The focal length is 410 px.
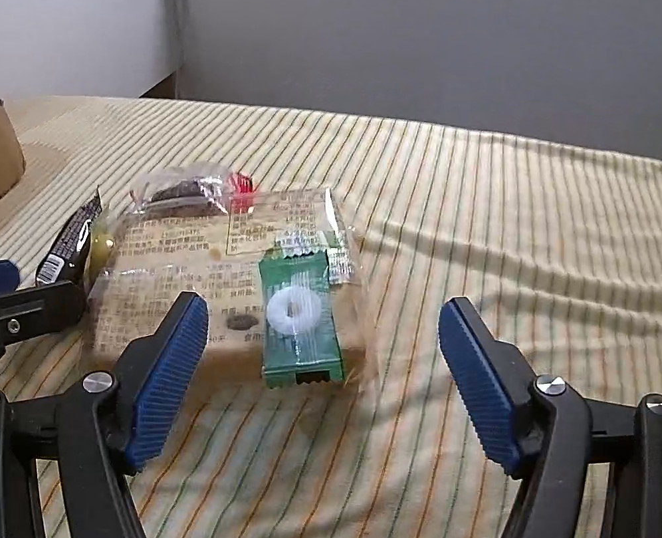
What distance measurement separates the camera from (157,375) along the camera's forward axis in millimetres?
81

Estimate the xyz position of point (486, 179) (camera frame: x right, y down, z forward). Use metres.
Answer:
(0.098, -0.054, 0.241)

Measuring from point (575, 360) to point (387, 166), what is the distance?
0.163m

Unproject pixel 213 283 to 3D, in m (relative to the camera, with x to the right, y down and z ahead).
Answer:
(-0.043, 0.006, 0.148)

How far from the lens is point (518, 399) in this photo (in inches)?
2.94

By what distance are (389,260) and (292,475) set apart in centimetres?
11.2

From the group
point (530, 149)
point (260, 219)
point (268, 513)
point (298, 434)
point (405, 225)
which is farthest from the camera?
point (530, 149)

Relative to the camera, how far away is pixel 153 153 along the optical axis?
10.70 inches

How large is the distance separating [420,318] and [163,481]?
0.125 meters

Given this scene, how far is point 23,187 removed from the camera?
0.249 meters

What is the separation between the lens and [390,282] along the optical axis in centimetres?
19.2

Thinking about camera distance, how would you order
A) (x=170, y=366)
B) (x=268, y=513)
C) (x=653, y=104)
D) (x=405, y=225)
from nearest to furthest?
1. (x=170, y=366)
2. (x=268, y=513)
3. (x=405, y=225)
4. (x=653, y=104)

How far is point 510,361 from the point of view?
0.086m

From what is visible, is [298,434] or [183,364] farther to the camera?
[298,434]

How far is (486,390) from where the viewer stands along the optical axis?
0.084 meters

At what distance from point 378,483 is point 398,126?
0.787 feet

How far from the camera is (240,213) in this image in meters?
0.167

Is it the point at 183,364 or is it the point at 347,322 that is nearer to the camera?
the point at 183,364

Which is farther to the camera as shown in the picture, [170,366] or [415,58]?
[415,58]

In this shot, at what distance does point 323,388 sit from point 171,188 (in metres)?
0.130

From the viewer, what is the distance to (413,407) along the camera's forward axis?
5.89 inches

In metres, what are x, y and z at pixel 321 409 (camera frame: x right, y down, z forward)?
(-0.003, 0.054, 0.150)

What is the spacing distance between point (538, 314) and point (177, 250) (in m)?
0.162
